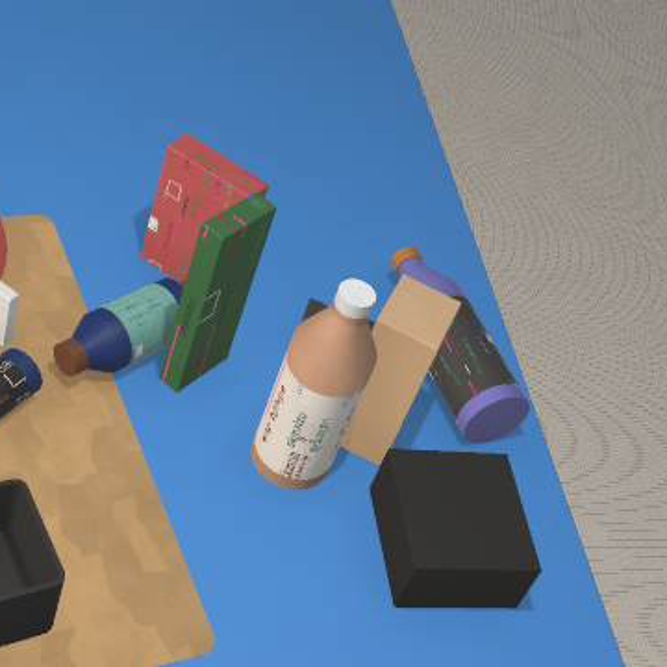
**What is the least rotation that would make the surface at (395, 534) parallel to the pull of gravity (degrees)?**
About 0°.

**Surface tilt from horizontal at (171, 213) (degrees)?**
About 90°.

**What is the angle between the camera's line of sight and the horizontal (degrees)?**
About 44°.

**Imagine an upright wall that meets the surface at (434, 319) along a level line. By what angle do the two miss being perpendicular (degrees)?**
About 0°.

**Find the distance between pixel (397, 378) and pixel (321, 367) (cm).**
About 9.8cm.

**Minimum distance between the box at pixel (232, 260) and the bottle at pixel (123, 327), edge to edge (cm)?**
About 0.7cm.

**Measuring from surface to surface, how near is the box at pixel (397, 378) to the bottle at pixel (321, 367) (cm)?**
About 0.7cm.

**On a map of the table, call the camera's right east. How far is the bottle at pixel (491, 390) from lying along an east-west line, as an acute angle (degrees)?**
About 68°.

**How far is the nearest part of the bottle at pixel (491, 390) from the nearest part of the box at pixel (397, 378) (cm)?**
About 3.3cm.

